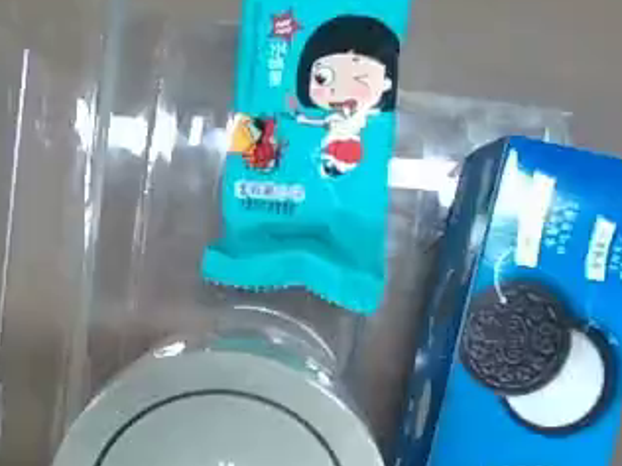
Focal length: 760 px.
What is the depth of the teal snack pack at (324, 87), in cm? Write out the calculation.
Physical size: about 4.4 cm
Endpoints: (237, 76), (393, 97)
Apparent size = sqrt((393 - 237)^2 + (97 - 76)^2) = 157 px
Depth = focal length * physical size / apparent size = 760 * 4.4 / 157 = 21.3 cm
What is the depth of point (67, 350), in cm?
33.9
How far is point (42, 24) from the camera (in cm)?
33.1
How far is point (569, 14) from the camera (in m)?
0.335
